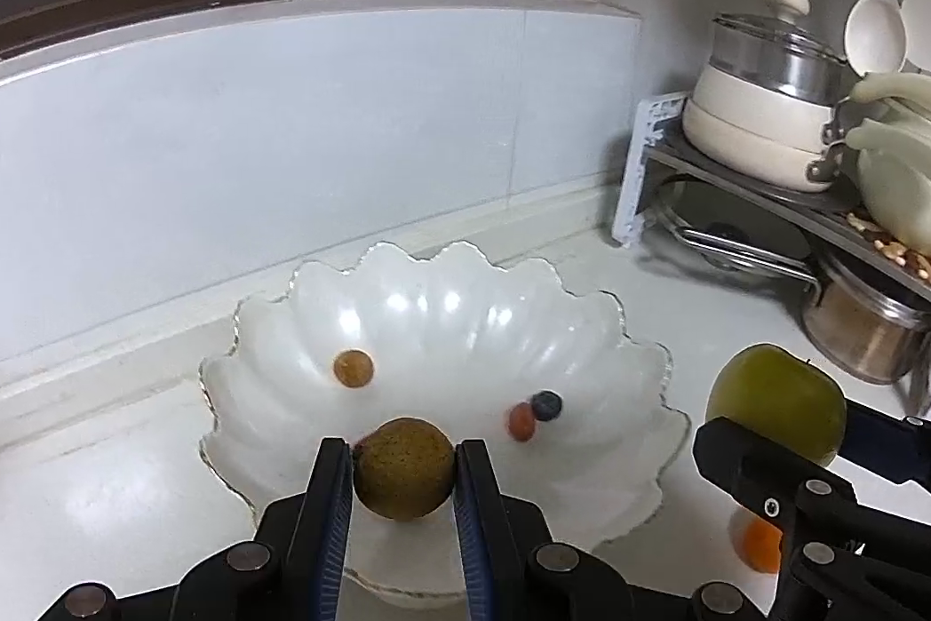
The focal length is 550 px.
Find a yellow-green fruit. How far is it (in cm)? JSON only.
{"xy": [405, 459], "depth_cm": 11.3}
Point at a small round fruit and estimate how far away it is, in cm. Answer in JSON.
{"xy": [351, 368], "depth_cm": 36.8}
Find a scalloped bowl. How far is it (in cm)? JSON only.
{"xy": [459, 335], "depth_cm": 40.9}
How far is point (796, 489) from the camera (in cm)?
9.9
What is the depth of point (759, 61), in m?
0.368
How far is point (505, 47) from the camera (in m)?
0.414
